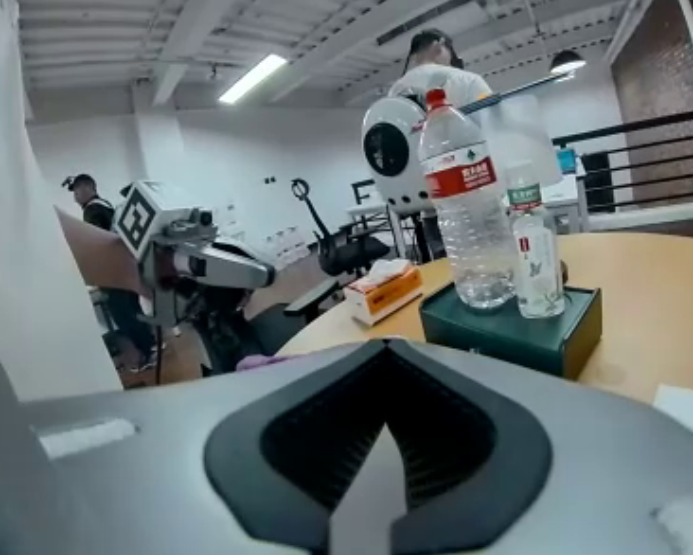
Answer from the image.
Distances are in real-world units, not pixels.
**What distance separates the spot at (302, 6) from the spot at (370, 33)?**
From the spot at (302, 6) to the spot at (370, 33) it is 2.7 feet.

**Could you estimate how far the spot at (165, 322) is from the camera?**
The spot at (165, 322) sits 1.1 feet from the camera.

**Work out how far the spot at (370, 33) is from the camera's viewpoint.**
The distance from the camera to the spot at (370, 33) is 7.8 feet.

**What distance is there between the spot at (165, 322) and the spot at (303, 144)?**
Taking depth into account, the spot at (165, 322) and the spot at (303, 144) are 15.4 feet apart.

**Hey, which is nearer the camera, the spot at (303, 144) or the spot at (550, 12)?**
Comparing the spot at (303, 144) with the spot at (550, 12), the nearer to the camera is the spot at (550, 12).

